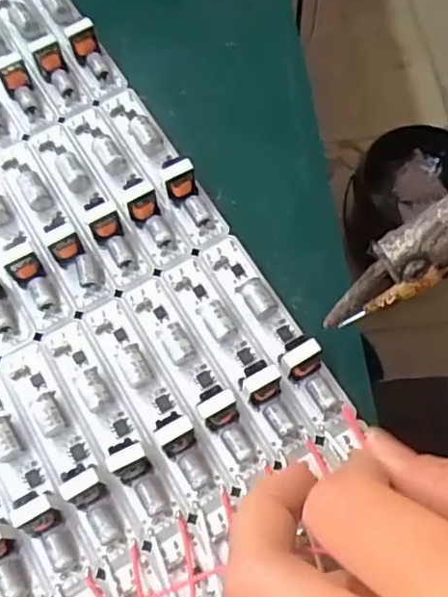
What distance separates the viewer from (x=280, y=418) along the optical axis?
171 millimetres

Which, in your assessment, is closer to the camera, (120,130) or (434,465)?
(434,465)

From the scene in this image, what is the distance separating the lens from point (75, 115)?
22.6 centimetres

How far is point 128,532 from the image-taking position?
0.533 feet

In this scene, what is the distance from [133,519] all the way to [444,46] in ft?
4.45

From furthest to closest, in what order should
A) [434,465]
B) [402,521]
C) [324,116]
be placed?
1. [324,116]
2. [434,465]
3. [402,521]

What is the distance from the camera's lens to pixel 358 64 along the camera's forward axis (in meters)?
1.21

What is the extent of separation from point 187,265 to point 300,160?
61 millimetres

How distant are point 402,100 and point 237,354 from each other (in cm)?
112.9

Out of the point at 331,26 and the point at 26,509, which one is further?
the point at 331,26

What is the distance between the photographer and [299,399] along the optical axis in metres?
0.18

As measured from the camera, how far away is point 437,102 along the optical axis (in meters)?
1.19

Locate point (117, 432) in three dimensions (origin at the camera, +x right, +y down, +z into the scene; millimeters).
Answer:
(-33, 42, 174)

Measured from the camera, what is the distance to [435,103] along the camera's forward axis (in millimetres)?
1182

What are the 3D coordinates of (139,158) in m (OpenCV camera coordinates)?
(-0.032, -0.051, 0.216)

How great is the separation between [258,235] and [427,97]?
1124 mm

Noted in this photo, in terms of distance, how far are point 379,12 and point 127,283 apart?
4.369ft

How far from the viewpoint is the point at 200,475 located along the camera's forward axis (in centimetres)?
16.4

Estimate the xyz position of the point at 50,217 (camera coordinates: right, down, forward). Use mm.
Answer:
(-62, -29, 207)

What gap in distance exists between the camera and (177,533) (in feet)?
0.53

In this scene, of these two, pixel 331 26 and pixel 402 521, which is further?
pixel 331 26

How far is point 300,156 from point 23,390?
5.12 inches

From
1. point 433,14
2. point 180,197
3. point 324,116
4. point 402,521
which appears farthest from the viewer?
point 433,14
